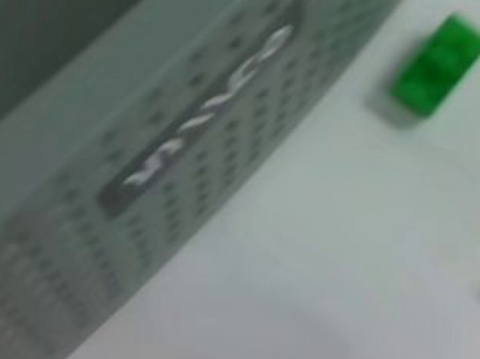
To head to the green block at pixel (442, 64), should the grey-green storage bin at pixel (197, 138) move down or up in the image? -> up
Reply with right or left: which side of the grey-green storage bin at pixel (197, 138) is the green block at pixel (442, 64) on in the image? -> right
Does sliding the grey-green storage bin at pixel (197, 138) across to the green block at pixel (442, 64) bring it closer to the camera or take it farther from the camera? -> farther
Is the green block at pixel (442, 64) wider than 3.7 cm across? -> No.
